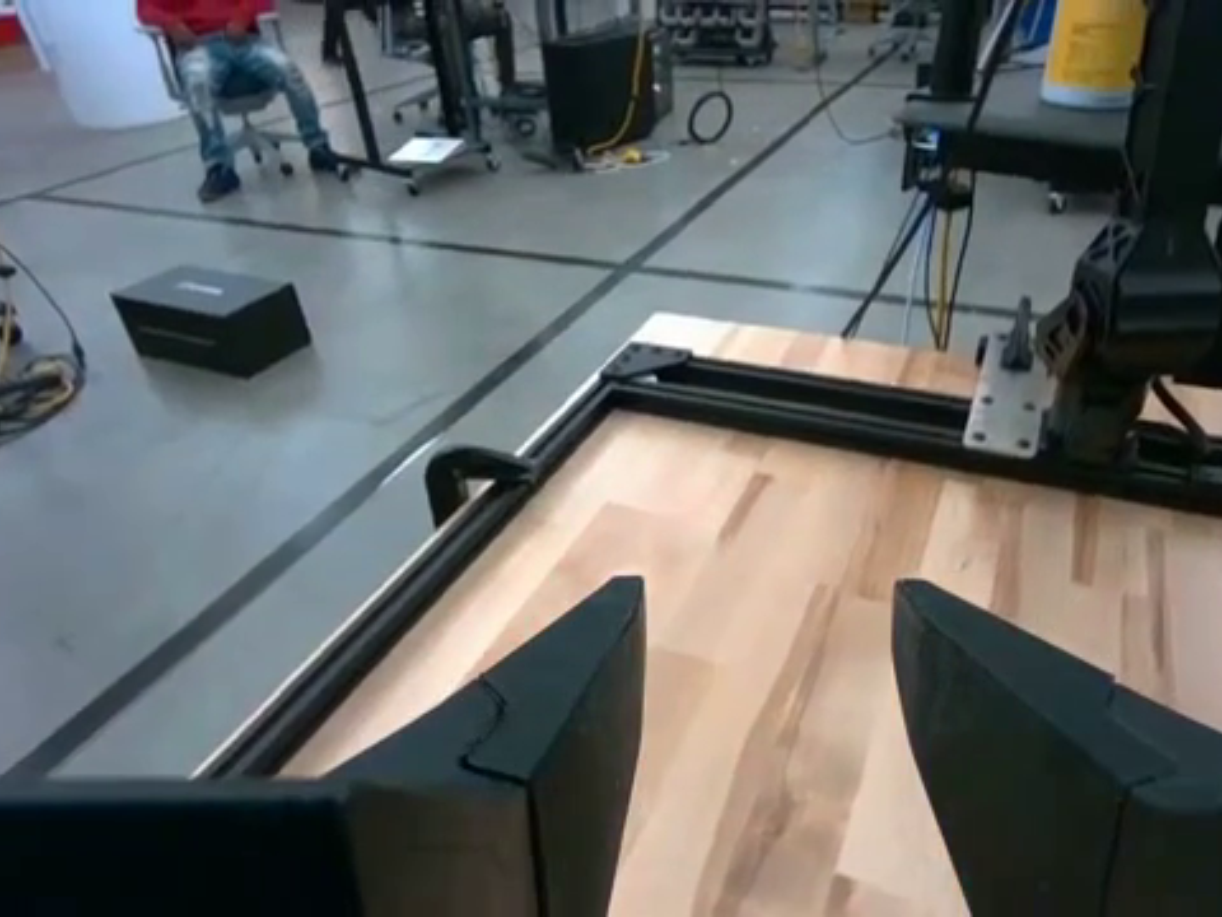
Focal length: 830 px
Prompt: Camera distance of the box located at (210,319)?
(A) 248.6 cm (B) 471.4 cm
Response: (A) 248.6 cm

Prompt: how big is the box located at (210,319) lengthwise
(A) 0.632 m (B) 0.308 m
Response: (A) 0.632 m

